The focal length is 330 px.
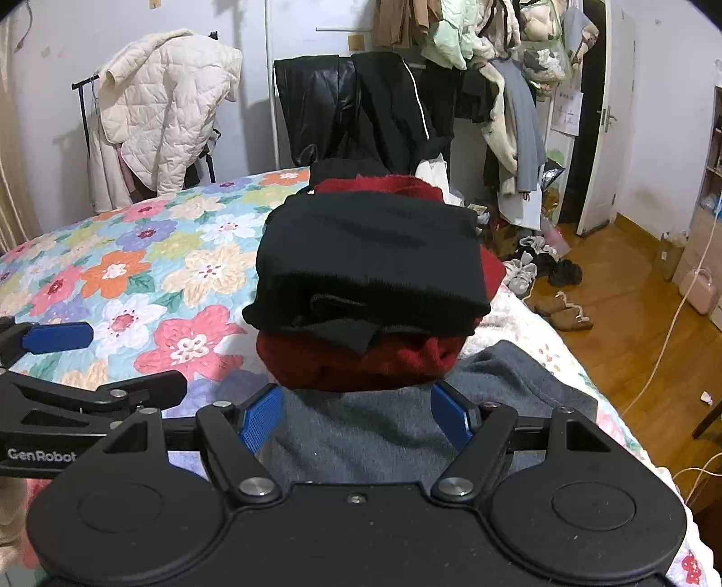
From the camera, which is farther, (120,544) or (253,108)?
(253,108)

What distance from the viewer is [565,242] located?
1544 millimetres

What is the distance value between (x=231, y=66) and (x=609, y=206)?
97.60 inches

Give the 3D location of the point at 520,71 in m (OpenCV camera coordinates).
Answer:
(0.721, -1.023, 1.028)

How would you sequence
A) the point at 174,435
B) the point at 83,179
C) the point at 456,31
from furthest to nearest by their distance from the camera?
the point at 83,179 → the point at 456,31 → the point at 174,435

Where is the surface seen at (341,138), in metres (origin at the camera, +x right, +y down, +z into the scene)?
(-0.039, -0.612, 1.093)

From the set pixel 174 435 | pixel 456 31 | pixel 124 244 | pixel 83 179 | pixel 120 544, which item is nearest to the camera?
pixel 120 544

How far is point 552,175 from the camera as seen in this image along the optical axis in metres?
1.43

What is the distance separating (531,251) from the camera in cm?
145.7

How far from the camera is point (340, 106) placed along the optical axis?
3.316ft

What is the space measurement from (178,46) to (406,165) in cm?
92.3

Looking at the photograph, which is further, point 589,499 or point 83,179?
point 83,179

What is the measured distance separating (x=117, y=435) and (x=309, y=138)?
1.19 metres

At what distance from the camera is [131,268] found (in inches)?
15.97

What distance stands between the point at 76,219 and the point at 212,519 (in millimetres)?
1753

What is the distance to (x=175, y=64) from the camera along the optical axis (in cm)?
74.4

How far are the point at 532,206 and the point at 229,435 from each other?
1.59 meters

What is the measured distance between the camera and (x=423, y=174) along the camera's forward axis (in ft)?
3.55

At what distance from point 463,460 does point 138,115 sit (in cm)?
125.8

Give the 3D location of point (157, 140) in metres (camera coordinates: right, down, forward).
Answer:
(-0.655, -0.567, 0.879)

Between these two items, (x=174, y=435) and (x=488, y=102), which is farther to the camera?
(x=488, y=102)

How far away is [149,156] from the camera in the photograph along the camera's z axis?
898mm

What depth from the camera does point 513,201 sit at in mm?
1312
